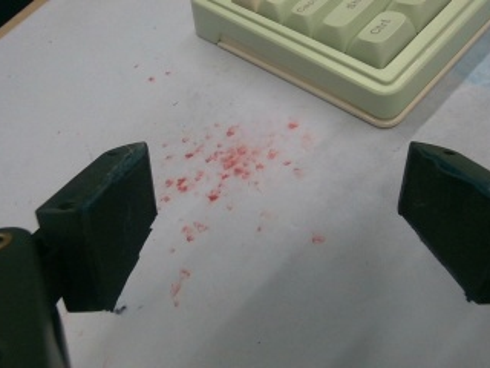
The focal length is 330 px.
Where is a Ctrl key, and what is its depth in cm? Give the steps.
Position in the image: (388, 34)
Edge pixels: (367, 26), (395, 54)
Span in pixels = sqrt((395 - 367)**2 + (54 - 26)**2) = 40 px
Actual span ~ 1.6 cm
Distance from the camera = focal length * actual span / span in pixels = 330 * 1.6 / 40 = 13.2 cm
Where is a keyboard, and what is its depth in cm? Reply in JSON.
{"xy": [365, 51], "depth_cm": 13.2}
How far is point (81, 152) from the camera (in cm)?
20.0
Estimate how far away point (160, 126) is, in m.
0.189
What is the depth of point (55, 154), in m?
0.208
